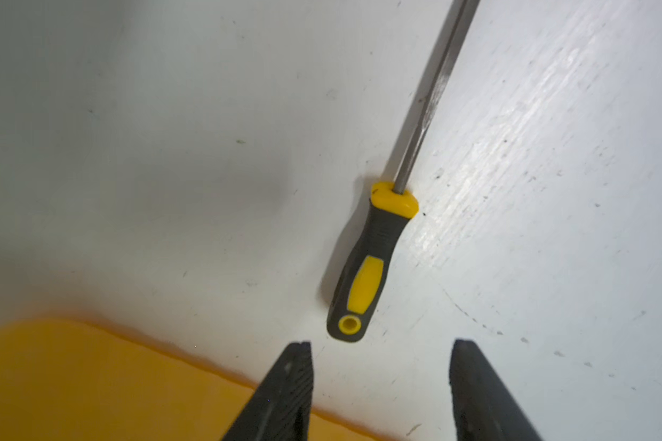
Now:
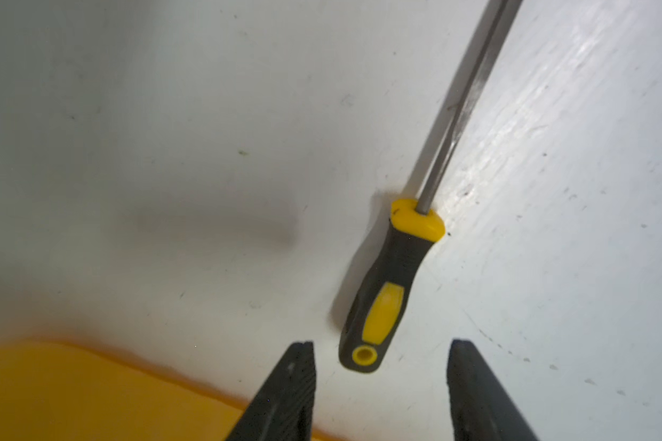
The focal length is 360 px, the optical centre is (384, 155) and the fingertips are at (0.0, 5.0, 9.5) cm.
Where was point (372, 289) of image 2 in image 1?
[355, 263]
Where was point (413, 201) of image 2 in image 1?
[391, 183]
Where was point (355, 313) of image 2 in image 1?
[340, 286]
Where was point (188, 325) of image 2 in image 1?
[189, 301]
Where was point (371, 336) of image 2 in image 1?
[354, 306]
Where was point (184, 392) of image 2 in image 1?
[186, 367]
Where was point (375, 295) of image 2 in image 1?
[358, 268]
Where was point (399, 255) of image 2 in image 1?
[378, 231]
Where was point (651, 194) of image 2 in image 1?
[601, 176]
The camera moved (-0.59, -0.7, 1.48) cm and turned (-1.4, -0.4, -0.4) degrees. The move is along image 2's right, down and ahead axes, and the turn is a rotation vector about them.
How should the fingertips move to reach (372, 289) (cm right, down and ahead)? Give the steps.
In image 1: (355, 263)
Lens distortion: small
Without the rotation = (355, 263) rotated by (1.4, 0.4, 0.4) degrees = (357, 253)
Shift in y = 253 − 289 = -36 px
Pixels from centre = 253 − 155 = 98 px
Depth = (focal length × move down − pixels from centre × move ahead) ÷ shift = (360 × (-0.7) − 98 × 1.48) ÷ (-36) = (-252 − 145.04) ÷ (-36) = -397.04 ÷ (-36) = 11.0 cm
Right of the camera ≈ -0.3 cm
Down from the camera ≈ 3.9 cm
Offset = (right, down, depth) − fingertips = (-0.3, 3.9, 11.0) − (0.0, 5.0, 9.5) = (-0.3, -1.1, 1.5) cm
Between the fingers? no
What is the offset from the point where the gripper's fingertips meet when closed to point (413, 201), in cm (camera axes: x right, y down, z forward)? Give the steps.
In image 1: (391, 183)
Lens distortion: small
Without the rotation = (391, 183) rotated by (1.4, 0.4, 0.4) degrees = (393, 174)
Shift in y = 174 − 201 = -27 px
Pixels from centre = 174 − 155 = 19 px
Depth = (focal length × move down − pixels from centre × move ahead) ÷ shift = (360 × (-0.7) − 19 × 1.48) ÷ (-27) = (-252 − 28.12) ÷ (-27) = -280.12 ÷ (-27) = 10.4 cm
Right of the camera = (x − centre x) × depth ÷ focal length = (413 − 384) × 10.4 ÷ 360 = 0.8 cm
Down from the camera = (y − centre y) × depth ÷ focal length = (201 − 155) × 10.4 ÷ 360 = 1.3 cm
Offset = (right, down, depth) − fingertips = (0.8, 1.3, 10.4) − (0.0, 5.0, 9.5) = (0.8, -3.7, 0.9) cm
Between the fingers? no
